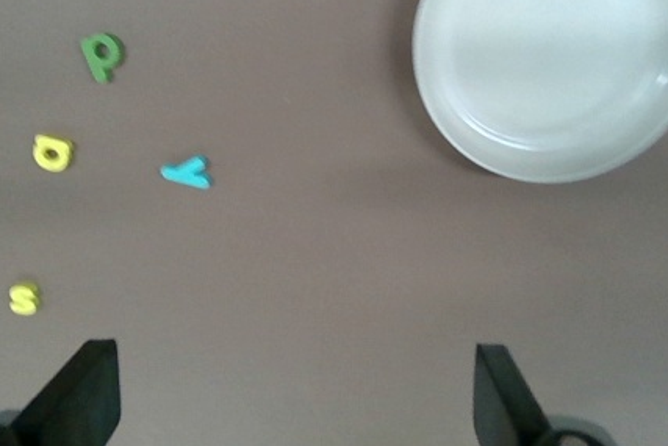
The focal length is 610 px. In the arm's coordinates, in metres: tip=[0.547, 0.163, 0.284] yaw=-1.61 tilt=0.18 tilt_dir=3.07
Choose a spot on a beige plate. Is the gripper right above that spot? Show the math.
Beige plate: pixel (562, 35)
Going straight down, the gripper lands at: (324, 103)
Offset right in the picture ≈ 0.166 m
Offset up in the picture ≈ 0.049 m
Picture right, in the arm's axes = (cos(yaw), sin(yaw)) = (cos(-1.61), sin(-1.61)) = (-0.039, -0.999)
Picture up, in the arm's axes = (-sin(yaw), cos(yaw)) = (0.999, -0.039)
Move = offset right * picture right + offset up * picture up = 0.166 * (-0.039, -0.999) + 0.049 * (0.999, -0.039) = (0.042, -0.168) m
Target = tip + move = (0.547, 0.163) + (0.042, -0.168) = (0.589, -0.005) m
Distance to move = sqrt(0.042^2 + (-0.168)^2) = 0.173 m
Lined up (within 0.02 m)? 0.173 >= 0.02, so no
